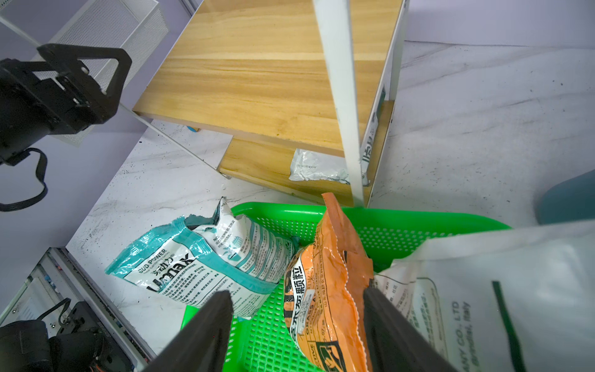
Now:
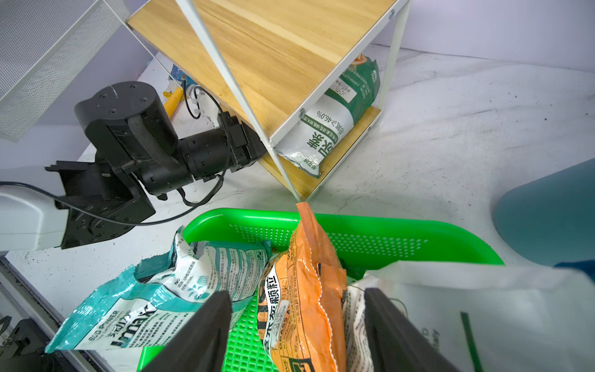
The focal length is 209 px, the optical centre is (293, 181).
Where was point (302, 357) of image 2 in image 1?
[329, 340]
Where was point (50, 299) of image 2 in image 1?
[101, 285]
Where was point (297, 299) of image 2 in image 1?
[323, 284]
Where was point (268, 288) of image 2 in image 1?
[294, 279]
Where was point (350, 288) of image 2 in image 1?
[376, 277]
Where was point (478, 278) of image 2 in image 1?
[510, 245]
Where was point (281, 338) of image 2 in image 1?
[308, 323]
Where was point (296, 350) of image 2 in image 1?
[323, 333]
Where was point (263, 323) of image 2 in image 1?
[289, 312]
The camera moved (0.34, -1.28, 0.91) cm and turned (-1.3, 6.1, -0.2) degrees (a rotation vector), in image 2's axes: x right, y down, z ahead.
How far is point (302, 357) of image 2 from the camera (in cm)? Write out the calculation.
Same point in image 1: (329, 340)
Lens distortion: small, but non-square pixels can throw off triangulation
Depth ≈ 15.9 cm
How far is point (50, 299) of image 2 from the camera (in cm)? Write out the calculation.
Same point in image 1: (101, 285)
Lens distortion: small, but non-square pixels can throw off triangulation
Depth ≈ 39.6 cm
